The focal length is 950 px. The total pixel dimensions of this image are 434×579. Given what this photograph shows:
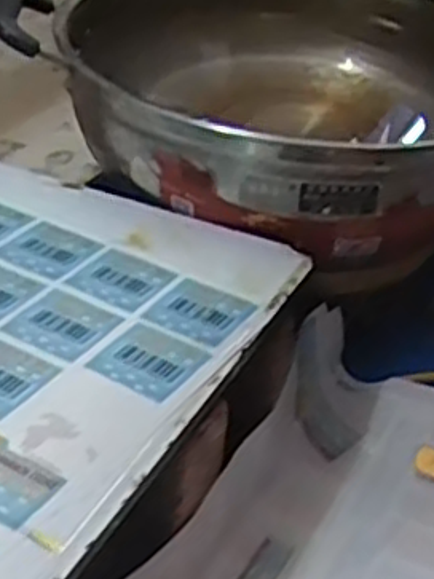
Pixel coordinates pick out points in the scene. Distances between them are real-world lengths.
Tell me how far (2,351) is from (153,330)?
0.075 metres

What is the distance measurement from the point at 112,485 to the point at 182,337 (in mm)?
104

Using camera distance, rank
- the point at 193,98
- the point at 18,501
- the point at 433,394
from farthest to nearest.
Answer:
1. the point at 193,98
2. the point at 433,394
3. the point at 18,501

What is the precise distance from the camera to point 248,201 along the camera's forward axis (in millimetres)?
545

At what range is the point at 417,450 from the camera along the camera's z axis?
601mm

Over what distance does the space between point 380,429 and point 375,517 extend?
2.94 inches

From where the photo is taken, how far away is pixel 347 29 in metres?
0.740

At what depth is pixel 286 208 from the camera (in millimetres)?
540

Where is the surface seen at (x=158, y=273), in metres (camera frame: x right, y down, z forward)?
(-0.032, -0.008, 0.528)

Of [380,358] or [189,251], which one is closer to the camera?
[189,251]

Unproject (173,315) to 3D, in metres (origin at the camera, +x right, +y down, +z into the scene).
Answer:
(-0.023, 0.014, 0.496)

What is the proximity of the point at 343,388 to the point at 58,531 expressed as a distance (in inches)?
11.61

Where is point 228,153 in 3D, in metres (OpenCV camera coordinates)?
(0.007, -0.074, 0.533)

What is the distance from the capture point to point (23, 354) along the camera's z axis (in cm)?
47.0

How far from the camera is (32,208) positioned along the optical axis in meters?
0.582

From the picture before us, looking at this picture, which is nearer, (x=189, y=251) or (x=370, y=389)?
(x=189, y=251)

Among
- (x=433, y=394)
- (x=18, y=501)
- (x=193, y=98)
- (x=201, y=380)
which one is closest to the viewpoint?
(x=18, y=501)

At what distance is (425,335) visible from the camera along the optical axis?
2.481 ft

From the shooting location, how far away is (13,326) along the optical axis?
0.491 metres

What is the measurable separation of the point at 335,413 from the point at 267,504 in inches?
4.16

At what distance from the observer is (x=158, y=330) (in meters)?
0.484

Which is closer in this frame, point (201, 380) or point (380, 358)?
point (201, 380)

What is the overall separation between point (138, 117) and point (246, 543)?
24.9cm
